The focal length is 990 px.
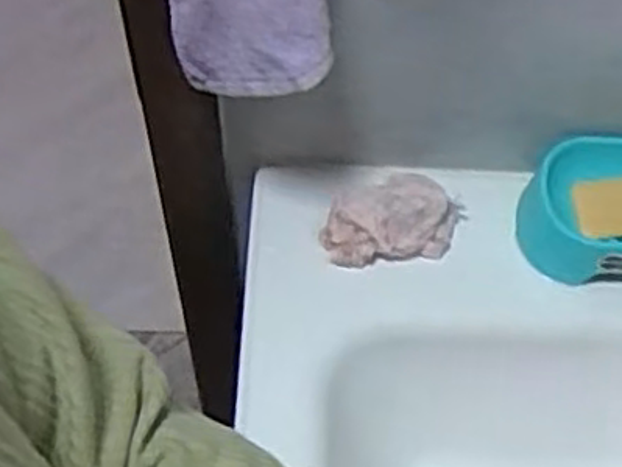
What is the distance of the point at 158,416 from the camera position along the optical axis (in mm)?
446

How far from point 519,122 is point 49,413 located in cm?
48.9

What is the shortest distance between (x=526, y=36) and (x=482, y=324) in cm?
22.6

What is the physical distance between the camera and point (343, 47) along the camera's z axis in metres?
0.731

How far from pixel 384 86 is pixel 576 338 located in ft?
0.819

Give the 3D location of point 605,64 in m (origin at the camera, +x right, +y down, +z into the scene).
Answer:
(0.221, -0.127, 0.730)

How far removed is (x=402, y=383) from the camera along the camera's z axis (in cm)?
79.0

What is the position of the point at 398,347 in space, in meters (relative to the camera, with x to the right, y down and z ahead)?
(0.070, 0.091, 0.786)

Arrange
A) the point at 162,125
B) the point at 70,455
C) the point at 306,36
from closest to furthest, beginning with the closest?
the point at 70,455
the point at 306,36
the point at 162,125

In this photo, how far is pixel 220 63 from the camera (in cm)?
65.3

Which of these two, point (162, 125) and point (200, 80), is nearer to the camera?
point (200, 80)

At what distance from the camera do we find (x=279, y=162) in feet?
2.713

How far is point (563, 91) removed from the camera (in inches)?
29.73

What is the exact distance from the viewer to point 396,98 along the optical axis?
776 mm

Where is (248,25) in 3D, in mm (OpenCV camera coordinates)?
(-38, -128, 612)

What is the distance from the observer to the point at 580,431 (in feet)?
2.601

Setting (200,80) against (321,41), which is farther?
(200,80)

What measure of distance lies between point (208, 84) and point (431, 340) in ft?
0.886

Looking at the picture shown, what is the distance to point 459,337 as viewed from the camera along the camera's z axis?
78.1cm

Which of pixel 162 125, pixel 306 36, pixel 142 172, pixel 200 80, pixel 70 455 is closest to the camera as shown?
pixel 70 455

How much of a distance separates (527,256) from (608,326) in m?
0.087

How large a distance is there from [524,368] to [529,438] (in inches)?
2.24

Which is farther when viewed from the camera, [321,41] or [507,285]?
[507,285]
